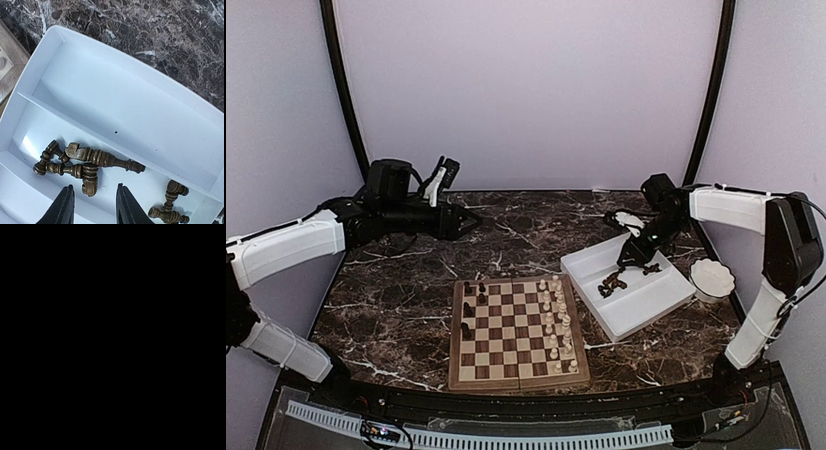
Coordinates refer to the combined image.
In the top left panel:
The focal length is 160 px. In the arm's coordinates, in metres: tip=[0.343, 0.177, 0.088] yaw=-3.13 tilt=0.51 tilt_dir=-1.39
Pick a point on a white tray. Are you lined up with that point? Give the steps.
White tray: pixel (145, 114)
Spot straight below the gripper: (101, 166)
Error right in the image ~ 0.048 m
Error up in the image ~ 0.053 m
Image right, in the arm's axes = (cos(yaw), sin(yaw)) = (cos(-3.13), sin(-3.13)) = (-1.000, -0.012)
Image up, in the arm's axes = (-sin(yaw), cos(yaw)) = (0.012, -1.000)
Move = error right * image right + error up * image up = 0.048 * (-1.000, -0.012) + 0.053 * (0.012, -1.000) = (-0.047, -0.054) m
Target = tip + move = (0.343, 0.177) + (-0.047, -0.054) = (0.296, 0.123) m
Length of the move = sqrt((-0.047)**2 + (-0.054)**2) = 0.072 m
Lined up (within 0.02 m)? 0.072 >= 0.02, so no
